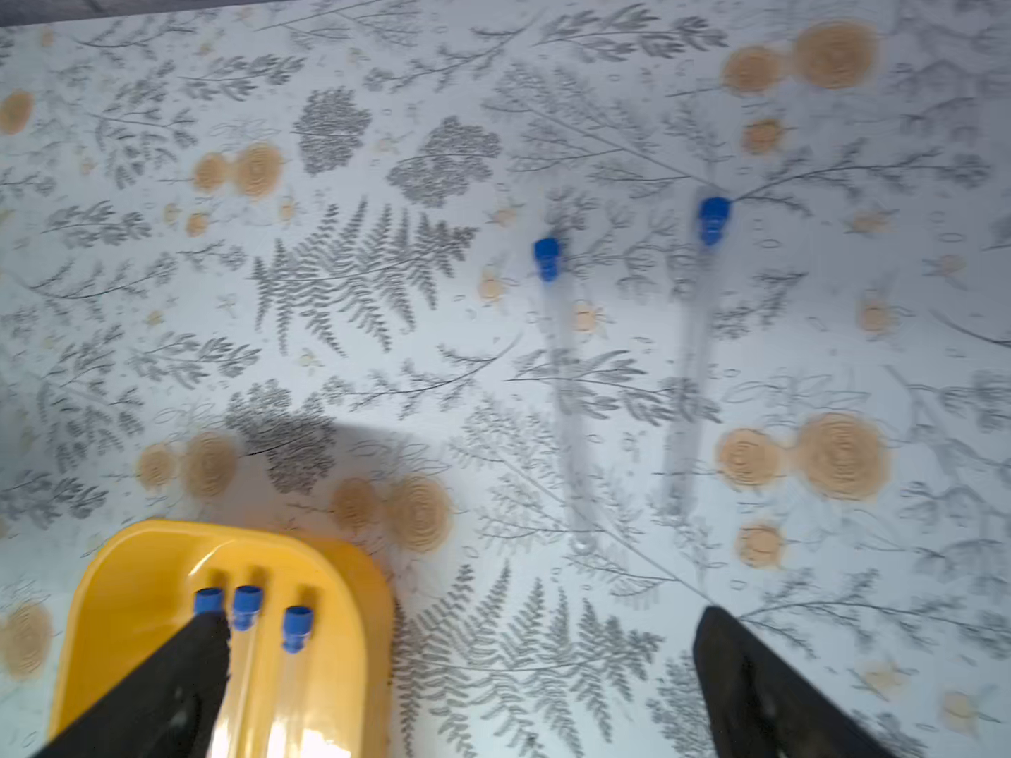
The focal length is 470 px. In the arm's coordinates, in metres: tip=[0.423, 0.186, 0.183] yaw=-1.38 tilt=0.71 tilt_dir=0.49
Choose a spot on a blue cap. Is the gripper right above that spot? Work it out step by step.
Blue cap: pixel (300, 615)
Where the gripper would land: (532, 535)
Offset right in the image ~ -0.127 m
Offset up in the image ~ -0.043 m
Image right, in the arm's axes = (cos(yaw), sin(yaw)) = (cos(-1.38), sin(-1.38)) = (0.190, -0.982)
Image up, in the arm's axes = (-sin(yaw), cos(yaw)) = (0.982, 0.190)
Move = offset right * image right + offset up * image up = -0.127 * (0.190, -0.982) + (-0.043) * (0.982, 0.190) = (-0.066, 0.117) m
Goal = tip + move = (0.423, 0.186) + (-0.066, 0.117) = (0.357, 0.303) m
Length of the move = sqrt((-0.066)**2 + 0.117**2) = 0.134 m
Lined up (within 0.02 m)? 0.134 >= 0.02, so no
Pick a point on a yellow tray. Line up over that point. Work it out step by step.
Yellow tray: pixel (163, 560)
Where the gripper would land: (532, 535)
Offset right in the image ~ -0.207 m
Offset up in the image ~ -0.017 m
Image right, in the arm's axes = (cos(yaw), sin(yaw)) = (cos(-1.38), sin(-1.38)) = (0.190, -0.982)
Image up, in the arm's axes = (-sin(yaw), cos(yaw)) = (0.982, 0.190)
Move = offset right * image right + offset up * image up = -0.207 * (0.190, -0.982) + (-0.017) * (0.982, 0.190) = (-0.056, 0.200) m
Goal = tip + move = (0.423, 0.186) + (-0.056, 0.200) = (0.367, 0.386) m
Length of the move = sqrt((-0.056)**2 + 0.200**2) = 0.208 m
Lined up already (within 0.02 m)? 0.208 >= 0.02, so no
